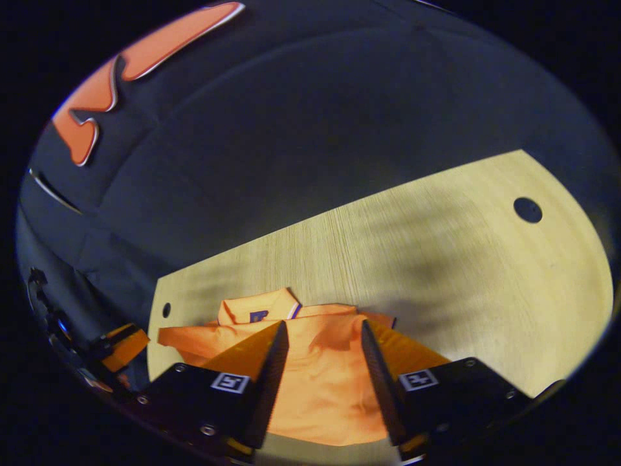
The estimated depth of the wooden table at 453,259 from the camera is 22cm.
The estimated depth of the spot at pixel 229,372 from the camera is 7cm.
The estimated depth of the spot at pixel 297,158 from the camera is 26cm.
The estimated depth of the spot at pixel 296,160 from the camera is 26cm.
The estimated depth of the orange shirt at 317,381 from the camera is 19cm.
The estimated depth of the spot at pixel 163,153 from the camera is 21cm.
